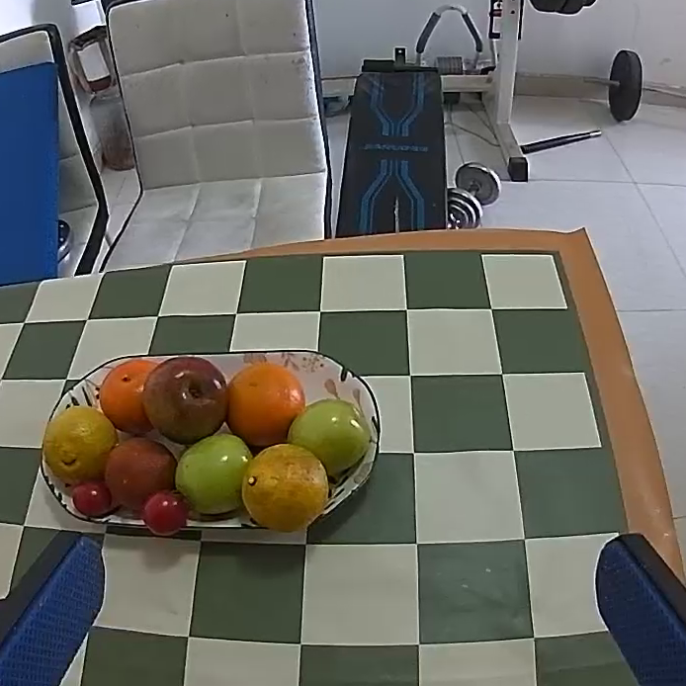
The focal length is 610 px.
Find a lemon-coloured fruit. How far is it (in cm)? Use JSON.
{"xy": [80, 435], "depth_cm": 41.8}
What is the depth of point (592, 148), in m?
1.974
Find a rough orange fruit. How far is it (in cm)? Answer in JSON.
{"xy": [266, 394], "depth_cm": 44.3}
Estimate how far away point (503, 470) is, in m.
0.454
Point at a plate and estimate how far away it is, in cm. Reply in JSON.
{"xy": [321, 377], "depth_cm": 49.4}
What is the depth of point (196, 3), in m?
0.950
